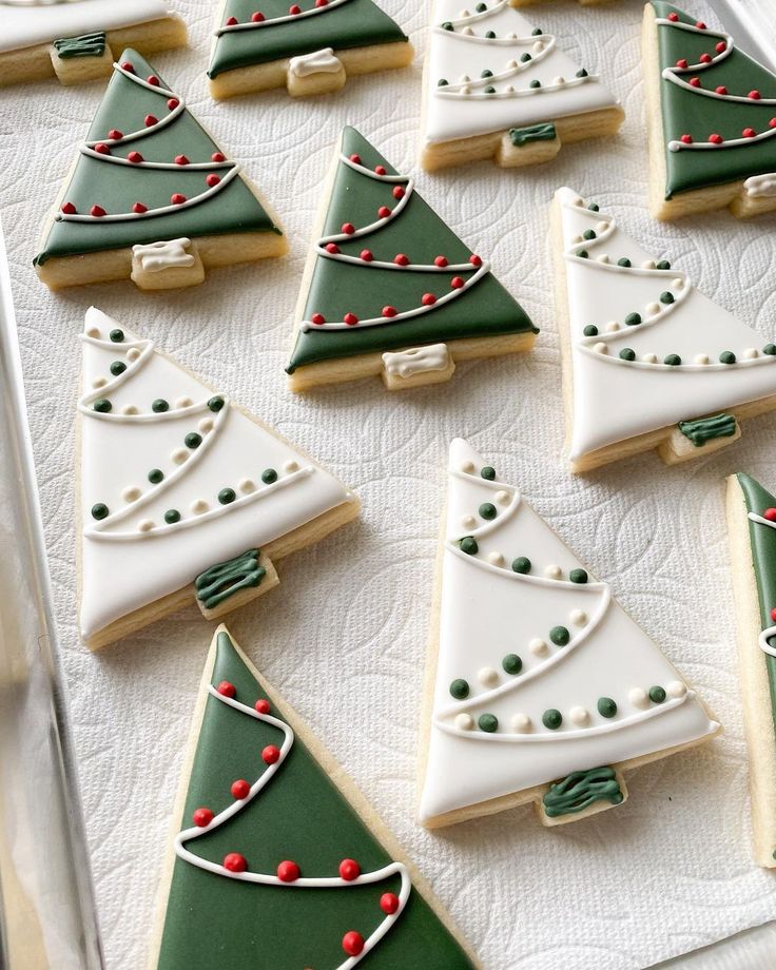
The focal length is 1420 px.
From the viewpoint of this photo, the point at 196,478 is 35.7 cm away.
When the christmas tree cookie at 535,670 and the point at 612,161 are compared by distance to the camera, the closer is the christmas tree cookie at 535,670.
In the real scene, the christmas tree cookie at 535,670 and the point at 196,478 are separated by 9.7 cm, point to point.
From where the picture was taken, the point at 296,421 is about 37.8 cm away.
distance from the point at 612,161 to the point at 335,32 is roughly 9.2 cm
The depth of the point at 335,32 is 42.9 cm.
